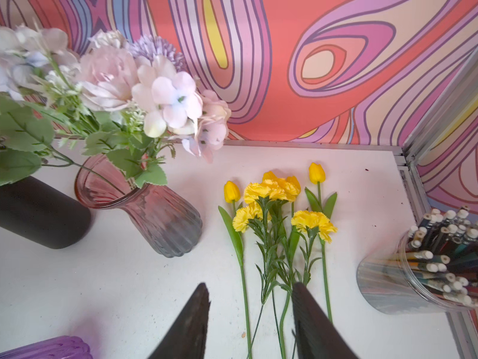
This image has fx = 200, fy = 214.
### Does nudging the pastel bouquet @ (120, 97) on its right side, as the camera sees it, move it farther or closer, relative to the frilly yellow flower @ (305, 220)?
farther

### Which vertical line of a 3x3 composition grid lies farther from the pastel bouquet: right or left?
right

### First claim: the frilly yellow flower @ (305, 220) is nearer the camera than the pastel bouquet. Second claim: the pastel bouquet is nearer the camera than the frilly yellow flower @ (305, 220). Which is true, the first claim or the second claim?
the second claim

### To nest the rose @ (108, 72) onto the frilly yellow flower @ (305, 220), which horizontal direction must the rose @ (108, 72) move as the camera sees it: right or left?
right

